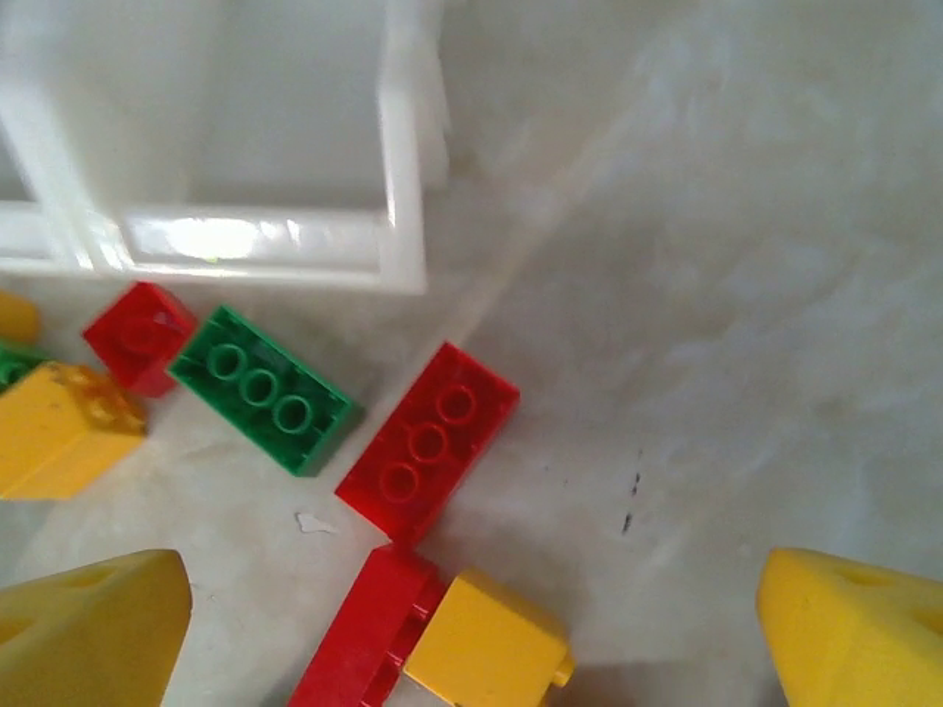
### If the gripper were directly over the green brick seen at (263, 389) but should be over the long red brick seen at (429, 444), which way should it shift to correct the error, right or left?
Right

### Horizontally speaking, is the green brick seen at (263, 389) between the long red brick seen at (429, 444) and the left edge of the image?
Yes

